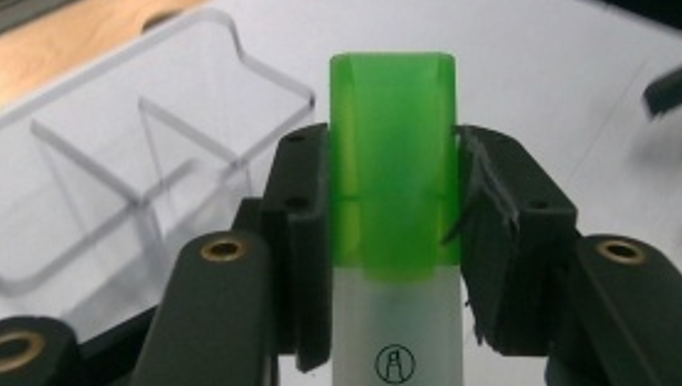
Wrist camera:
[INFO] depth reading for the highlighter at (x=395, y=296): 92 millimetres
[INFO] point-to-point distance the highlighter at (x=395, y=296)–the spot at pixel (x=116, y=47): 390 millimetres
[INFO] the spot at pixel (x=375, y=156) camera depth: 89 millimetres
[INFO] the spot at pixel (x=8, y=254) camera distance: 257 millimetres
[INFO] depth reading for the spot at pixel (x=254, y=23): 408 millimetres
[INFO] the spot at pixel (x=267, y=244) depth estimate: 75 millimetres
